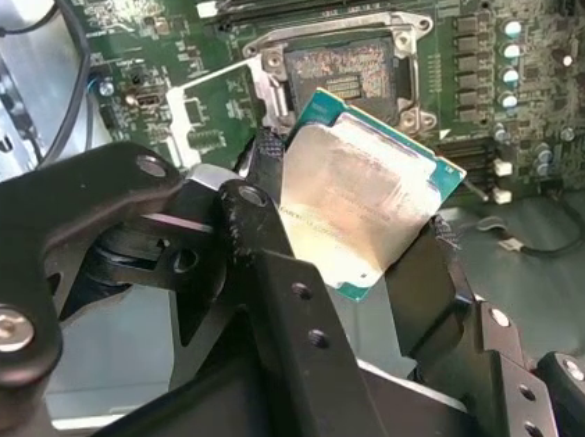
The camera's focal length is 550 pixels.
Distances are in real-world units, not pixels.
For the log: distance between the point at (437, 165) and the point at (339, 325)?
The point at (437, 165) and the point at (339, 325) are 7.0 cm apart.
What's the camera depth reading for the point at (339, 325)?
In this image, the depth of the point at (339, 325) is roughly 8.3 cm.
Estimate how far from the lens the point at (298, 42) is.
The point at (298, 42) has a depth from the camera of 30.0 cm.
